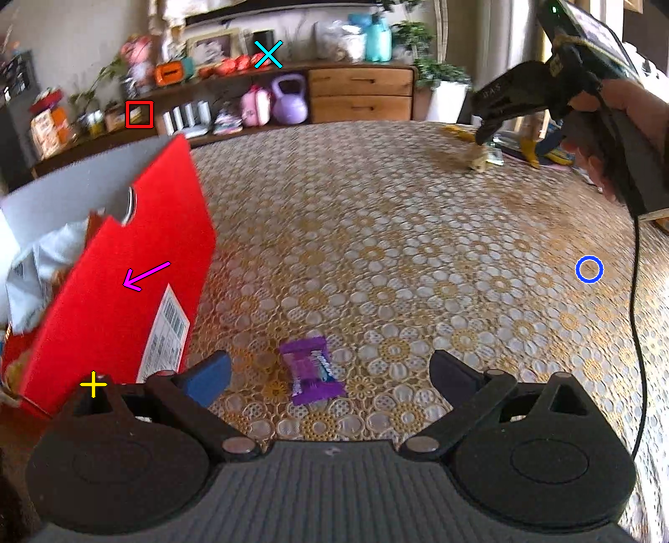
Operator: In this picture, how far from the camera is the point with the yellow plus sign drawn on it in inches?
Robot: 2.9 inches
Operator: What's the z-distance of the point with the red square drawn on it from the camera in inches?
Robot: 53.4 inches
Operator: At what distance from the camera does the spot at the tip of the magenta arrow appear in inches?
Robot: 5.0 inches
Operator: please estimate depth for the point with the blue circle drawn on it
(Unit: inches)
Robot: 8.9 inches
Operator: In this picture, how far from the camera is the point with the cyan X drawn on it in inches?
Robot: 52.5 inches
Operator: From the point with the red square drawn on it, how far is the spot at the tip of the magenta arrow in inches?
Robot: 72.4 inches
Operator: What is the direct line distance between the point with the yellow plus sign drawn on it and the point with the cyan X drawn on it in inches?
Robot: 70.1 inches
